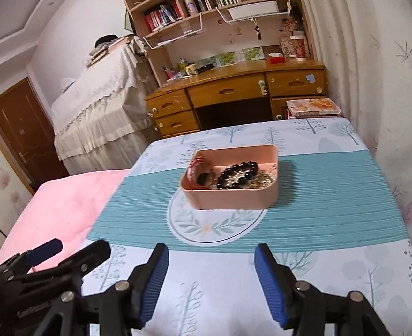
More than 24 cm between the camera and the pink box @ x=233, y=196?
Yes
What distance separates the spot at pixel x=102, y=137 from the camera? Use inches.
Depth: 60.3 in.
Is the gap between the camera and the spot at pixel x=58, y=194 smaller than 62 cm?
No
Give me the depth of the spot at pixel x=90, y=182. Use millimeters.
Maybe 965 mm.
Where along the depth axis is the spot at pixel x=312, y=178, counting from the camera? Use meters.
It's about 0.329 m away.
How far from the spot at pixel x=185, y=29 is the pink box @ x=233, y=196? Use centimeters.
Estimated: 164.0 cm.
